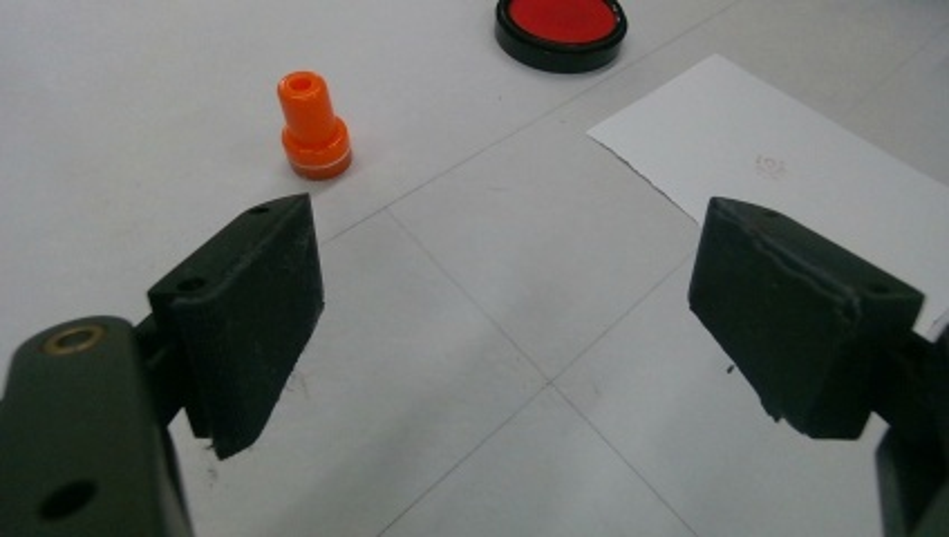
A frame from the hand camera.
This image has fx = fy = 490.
[request] So how far is the small orange stamp at [312, 126] from the black case at [562, 25]?
[reply] about 0.142 m
[request] Exceeds 0.047 m in width: the small orange stamp?
[reply] nope
[request] In the real world, how long is the small orange stamp?
[reply] about 0.039 m
[request] Where along the depth axis is the small orange stamp, counting from the camera?
[reply] about 0.182 m
[request] what depth is the black case at
[reply] about 0.245 m
